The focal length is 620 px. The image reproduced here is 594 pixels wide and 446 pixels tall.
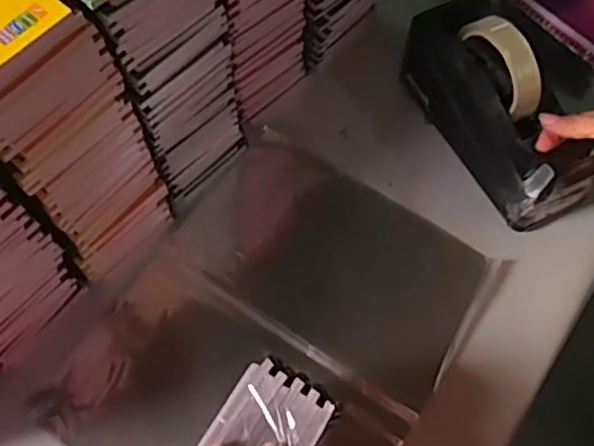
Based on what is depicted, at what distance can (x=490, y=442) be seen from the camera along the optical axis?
1.628ft

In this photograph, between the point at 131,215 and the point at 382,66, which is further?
the point at 382,66

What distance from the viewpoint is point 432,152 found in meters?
0.598

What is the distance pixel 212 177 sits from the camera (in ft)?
1.930

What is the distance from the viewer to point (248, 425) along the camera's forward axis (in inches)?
14.53

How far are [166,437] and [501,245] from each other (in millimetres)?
321

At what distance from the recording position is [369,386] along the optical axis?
514 millimetres

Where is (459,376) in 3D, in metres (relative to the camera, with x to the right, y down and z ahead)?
(0.129, 0.120, 0.508)

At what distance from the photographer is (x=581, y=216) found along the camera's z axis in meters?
0.572

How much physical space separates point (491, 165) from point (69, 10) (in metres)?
0.370

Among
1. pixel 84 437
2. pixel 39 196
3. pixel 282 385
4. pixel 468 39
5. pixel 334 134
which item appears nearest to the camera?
pixel 282 385

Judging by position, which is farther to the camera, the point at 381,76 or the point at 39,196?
the point at 381,76

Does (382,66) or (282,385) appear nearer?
(282,385)

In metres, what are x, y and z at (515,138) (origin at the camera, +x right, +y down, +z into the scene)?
(0.184, -0.072, 0.523)

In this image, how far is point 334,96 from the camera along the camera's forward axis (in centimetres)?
62.3

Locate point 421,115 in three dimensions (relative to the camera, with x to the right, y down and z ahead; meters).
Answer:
(0.125, -0.108, 0.616)

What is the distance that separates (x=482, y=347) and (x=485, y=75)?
227 millimetres

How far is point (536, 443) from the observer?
4.065ft

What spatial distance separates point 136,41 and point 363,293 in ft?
0.900

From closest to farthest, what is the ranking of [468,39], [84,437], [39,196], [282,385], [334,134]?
[282,385] → [39,196] → [84,437] → [468,39] → [334,134]

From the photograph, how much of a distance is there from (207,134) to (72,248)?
5.88 inches

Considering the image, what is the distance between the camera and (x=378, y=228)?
55.5 cm

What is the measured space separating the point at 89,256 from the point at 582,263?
425mm
